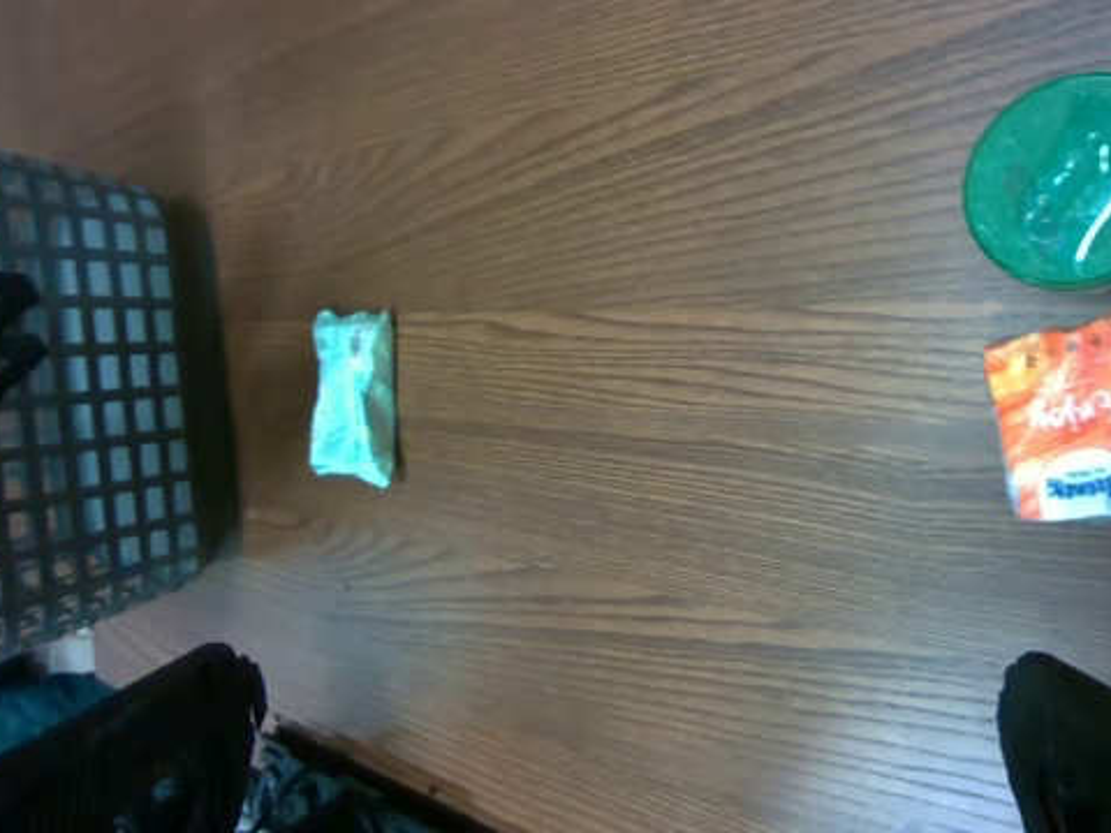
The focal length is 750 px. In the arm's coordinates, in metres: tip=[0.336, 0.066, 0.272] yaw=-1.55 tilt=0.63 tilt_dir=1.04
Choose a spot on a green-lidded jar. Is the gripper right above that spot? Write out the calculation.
Green-lidded jar: pixel (1084, 160)
Where the gripper would land: (980, 429)
Offset right in the picture ≈ 0.037 m
Offset up in the picture ≈ 0.096 m
Picture right, in the arm's axes = (cos(yaw), sin(yaw)) = (cos(-1.55), sin(-1.55)) = (0.021, -1.000)
Picture up, in the arm's axes = (-sin(yaw), cos(yaw)) = (1.000, 0.021)
Move = offset right * picture right + offset up * picture up = 0.037 * (0.021, -1.000) + 0.096 * (1.000, 0.021) = (0.097, -0.035) m
Goal = tip + move = (0.336, 0.066) + (0.097, -0.035) = (0.433, 0.031) m
Length of the move = sqrt(0.097^2 + (-0.035)^2) = 0.103 m
Lined up (within 0.02 m)? 0.103 >= 0.02, so no
